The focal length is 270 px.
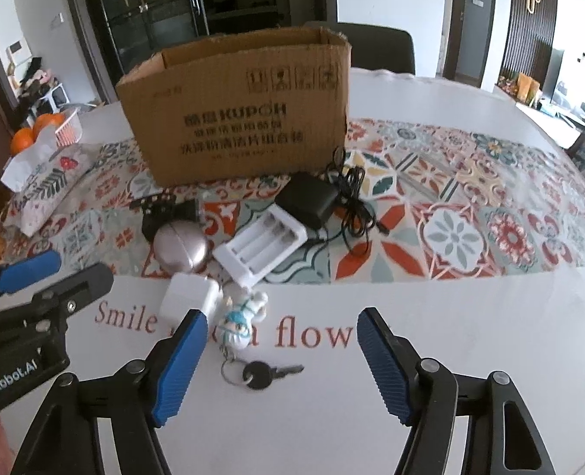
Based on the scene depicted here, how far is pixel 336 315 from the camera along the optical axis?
0.20 m

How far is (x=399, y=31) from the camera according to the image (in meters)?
0.60

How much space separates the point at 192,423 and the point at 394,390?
0.530 feet

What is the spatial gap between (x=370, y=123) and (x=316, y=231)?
0.785ft

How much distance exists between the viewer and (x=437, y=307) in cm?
19.9

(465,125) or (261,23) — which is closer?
(465,125)

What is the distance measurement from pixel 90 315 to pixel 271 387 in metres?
0.20

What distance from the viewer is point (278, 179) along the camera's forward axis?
0.993ft

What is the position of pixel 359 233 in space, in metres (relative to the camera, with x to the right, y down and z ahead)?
(0.059, -0.004, 0.230)

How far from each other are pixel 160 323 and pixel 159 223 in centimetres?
10.0

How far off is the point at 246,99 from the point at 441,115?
1.289 feet

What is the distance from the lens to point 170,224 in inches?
9.15

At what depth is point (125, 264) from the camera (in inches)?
9.53

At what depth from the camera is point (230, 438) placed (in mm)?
147

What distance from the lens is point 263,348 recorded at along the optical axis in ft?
0.62

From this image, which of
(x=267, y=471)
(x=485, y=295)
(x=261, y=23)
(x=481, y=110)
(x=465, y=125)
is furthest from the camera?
(x=261, y=23)

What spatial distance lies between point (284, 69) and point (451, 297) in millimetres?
248

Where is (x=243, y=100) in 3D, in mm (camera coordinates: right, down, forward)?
(-44, -127, 222)

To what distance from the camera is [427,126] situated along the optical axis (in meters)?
0.38

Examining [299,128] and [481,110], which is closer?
[299,128]

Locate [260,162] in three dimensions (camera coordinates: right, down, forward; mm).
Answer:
(-35, -83, 285)

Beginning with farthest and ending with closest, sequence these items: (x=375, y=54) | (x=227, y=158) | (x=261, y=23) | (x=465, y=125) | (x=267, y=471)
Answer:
(x=261, y=23) → (x=375, y=54) → (x=465, y=125) → (x=227, y=158) → (x=267, y=471)

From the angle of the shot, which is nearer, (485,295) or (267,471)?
(267,471)
